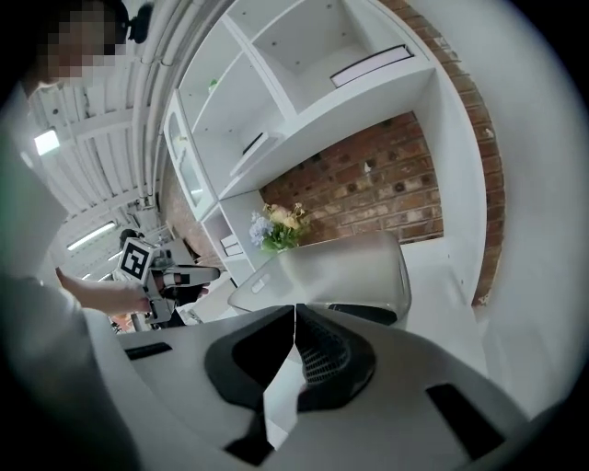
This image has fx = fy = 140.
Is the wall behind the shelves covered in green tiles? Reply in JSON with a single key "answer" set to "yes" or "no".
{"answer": "no"}
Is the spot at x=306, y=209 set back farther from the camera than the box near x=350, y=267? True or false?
true
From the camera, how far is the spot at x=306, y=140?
315 mm
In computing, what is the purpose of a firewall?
A firewall monitors network traffic and blocks connections that its rules do not allow.
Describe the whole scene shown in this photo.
A wide-angle view looks past a gripper's dark fingertips toward white shelving set against a brick wall, with blue and cream flowers and a pale, smooth-surfaced object near the shelves. On the left, a person's arm extends near a device bearing a black-and-white square marker, and the ceiling above has exposed pipes and bright lights.
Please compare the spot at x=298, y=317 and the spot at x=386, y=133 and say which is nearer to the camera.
the spot at x=298, y=317
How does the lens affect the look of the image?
The wide-angle lens bends straight lines into curves and leaves the corners dark.
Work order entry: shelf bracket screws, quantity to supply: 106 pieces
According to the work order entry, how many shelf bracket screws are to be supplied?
The work order calls for 106 pieces.
